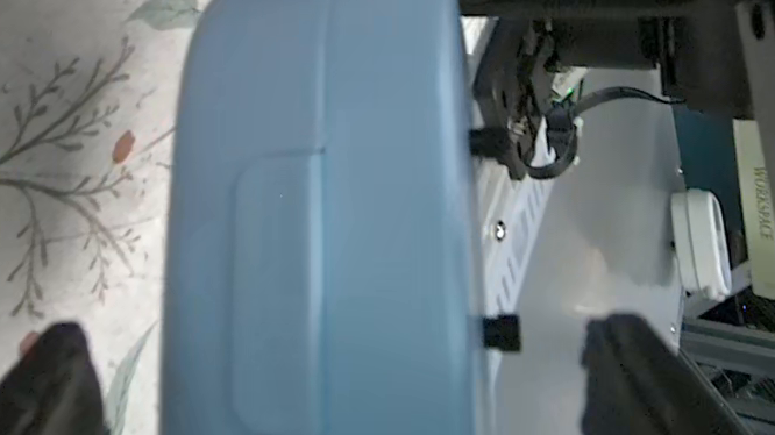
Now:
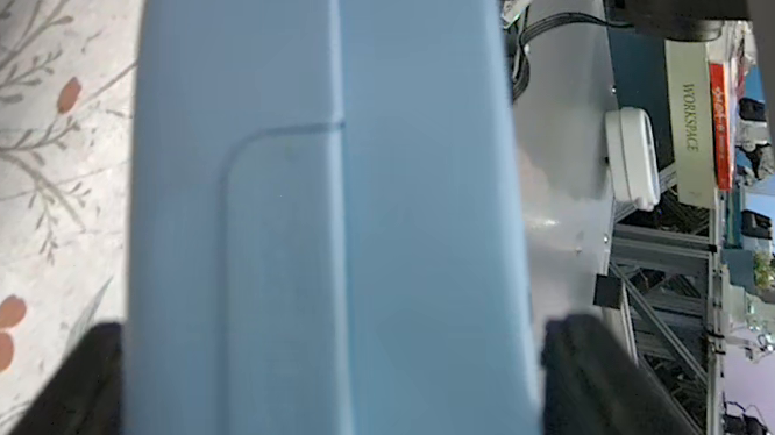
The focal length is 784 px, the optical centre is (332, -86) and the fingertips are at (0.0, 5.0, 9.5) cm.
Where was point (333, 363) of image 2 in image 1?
[308, 328]
